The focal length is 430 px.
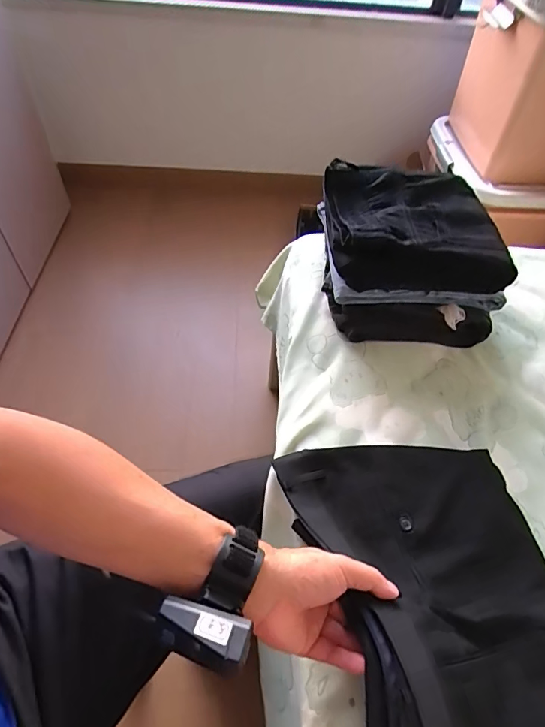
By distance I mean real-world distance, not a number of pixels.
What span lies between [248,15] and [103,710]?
205.2 cm

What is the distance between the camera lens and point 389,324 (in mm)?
677

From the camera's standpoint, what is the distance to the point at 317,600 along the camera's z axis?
36.1 centimetres

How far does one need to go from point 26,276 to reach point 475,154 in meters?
1.49

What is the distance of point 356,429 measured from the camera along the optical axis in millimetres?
586

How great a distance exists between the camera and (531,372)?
667mm

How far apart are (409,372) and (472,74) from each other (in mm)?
1304

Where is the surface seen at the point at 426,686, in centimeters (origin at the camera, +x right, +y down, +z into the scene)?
(12.1, 25.4, 34.1)

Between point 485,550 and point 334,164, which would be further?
point 334,164

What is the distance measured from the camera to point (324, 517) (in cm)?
49.5

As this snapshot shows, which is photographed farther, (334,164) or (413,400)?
(334,164)

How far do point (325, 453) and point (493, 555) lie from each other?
0.688 feet

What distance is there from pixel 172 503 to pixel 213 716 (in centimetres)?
83.9

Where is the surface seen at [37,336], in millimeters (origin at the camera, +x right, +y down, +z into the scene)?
(-870, -101, 1600)

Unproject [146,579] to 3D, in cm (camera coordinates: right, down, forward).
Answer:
(-9.8, 16.9, 33.8)

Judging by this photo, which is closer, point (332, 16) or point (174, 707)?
point (174, 707)

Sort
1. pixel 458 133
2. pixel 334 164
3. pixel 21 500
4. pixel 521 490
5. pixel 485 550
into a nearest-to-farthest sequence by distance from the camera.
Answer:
pixel 21 500
pixel 485 550
pixel 521 490
pixel 334 164
pixel 458 133

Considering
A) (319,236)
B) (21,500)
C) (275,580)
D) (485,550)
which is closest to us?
(21,500)

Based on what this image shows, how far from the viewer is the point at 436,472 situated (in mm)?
528

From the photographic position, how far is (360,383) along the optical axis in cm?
63.2

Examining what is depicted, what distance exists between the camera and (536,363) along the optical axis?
68.0cm

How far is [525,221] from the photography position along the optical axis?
4.093 feet

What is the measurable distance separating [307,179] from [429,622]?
1852 mm
